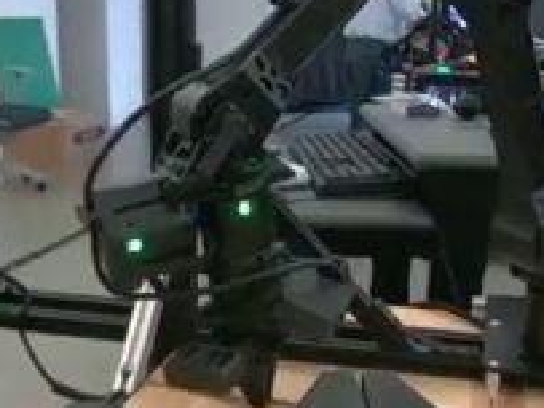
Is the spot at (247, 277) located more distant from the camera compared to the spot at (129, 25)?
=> No.
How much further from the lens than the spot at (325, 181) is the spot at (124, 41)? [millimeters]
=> 4849 mm.
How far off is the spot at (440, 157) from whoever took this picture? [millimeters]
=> 1134 mm.
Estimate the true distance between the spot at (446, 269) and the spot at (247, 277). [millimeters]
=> 562 mm.
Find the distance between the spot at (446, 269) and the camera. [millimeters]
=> 1154 mm.
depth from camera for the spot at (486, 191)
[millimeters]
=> 1124 mm.
